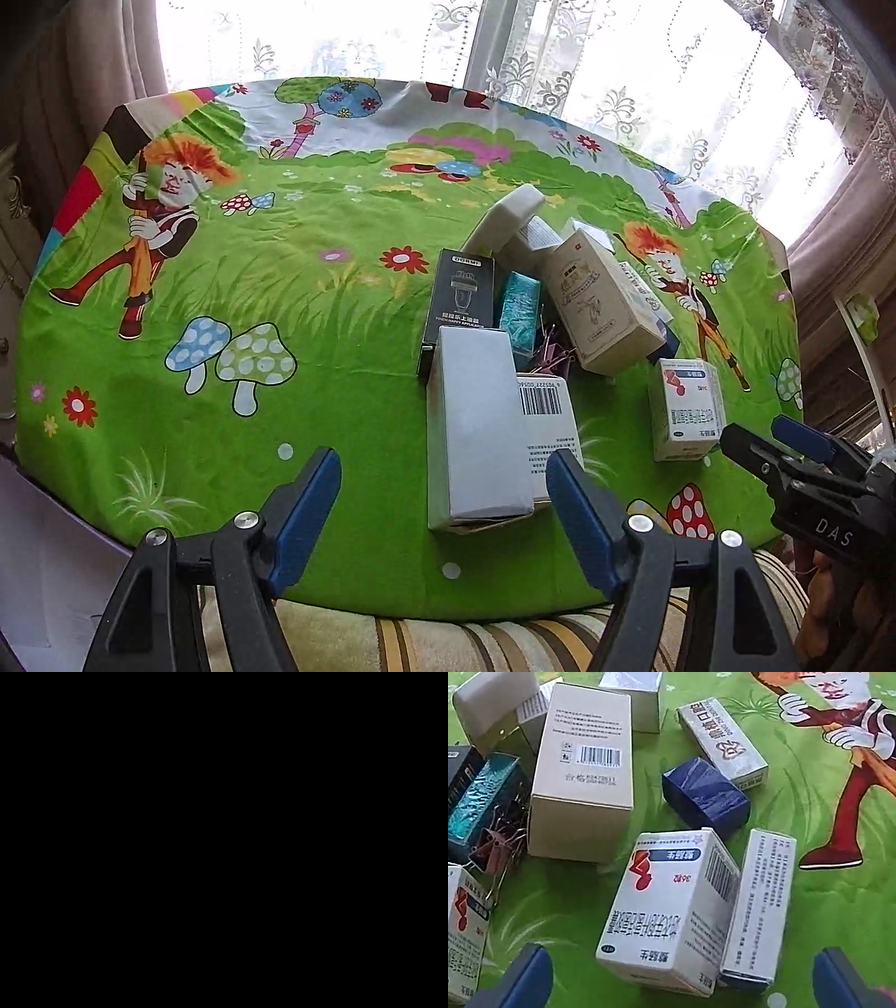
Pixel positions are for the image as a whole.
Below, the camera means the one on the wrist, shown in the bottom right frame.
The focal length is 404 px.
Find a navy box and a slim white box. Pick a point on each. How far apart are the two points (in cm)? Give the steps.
Navy box: at (707, 796), depth ~ 22.3 cm
Slim white box: at (760, 911), depth ~ 17.4 cm
Gap in the image plane ~ 5.9 cm
Depth gap = 22.3 - 17.4 = 4.9 cm
Straight-line distance = sqrt(gap in the image plane**2 + depth gap**2) = sqrt(5.9**2 + 4.9**2) = 7.7 cm
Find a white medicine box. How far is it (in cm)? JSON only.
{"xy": [671, 911], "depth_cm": 16.4}
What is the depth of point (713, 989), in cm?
17.5
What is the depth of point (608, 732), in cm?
21.8
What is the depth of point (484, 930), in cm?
20.7
